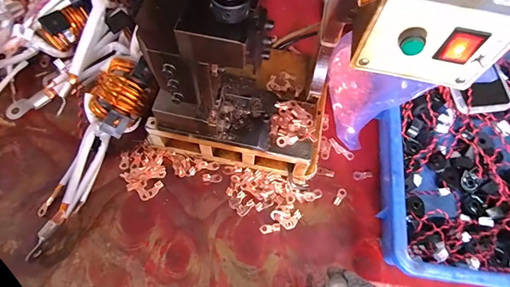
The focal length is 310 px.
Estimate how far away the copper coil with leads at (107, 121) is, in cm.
38.6
